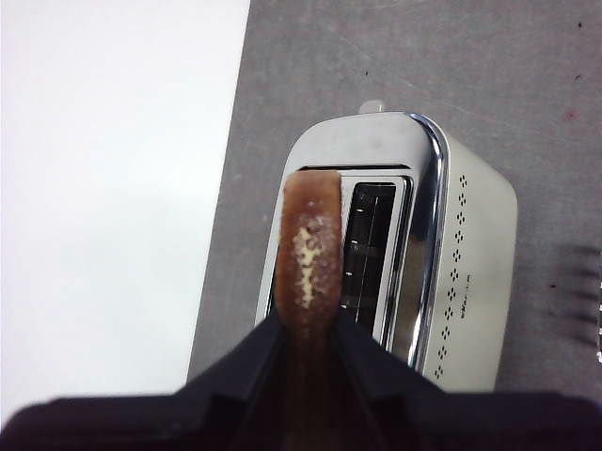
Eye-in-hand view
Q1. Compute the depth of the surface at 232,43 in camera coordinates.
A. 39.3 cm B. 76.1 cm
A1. B

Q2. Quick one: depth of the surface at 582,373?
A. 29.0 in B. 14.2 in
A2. B

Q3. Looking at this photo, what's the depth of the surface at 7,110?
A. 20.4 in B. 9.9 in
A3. A

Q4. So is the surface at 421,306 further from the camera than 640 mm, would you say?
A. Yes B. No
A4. B

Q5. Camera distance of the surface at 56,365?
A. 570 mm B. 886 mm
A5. A

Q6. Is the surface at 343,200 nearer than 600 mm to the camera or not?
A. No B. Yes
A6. B

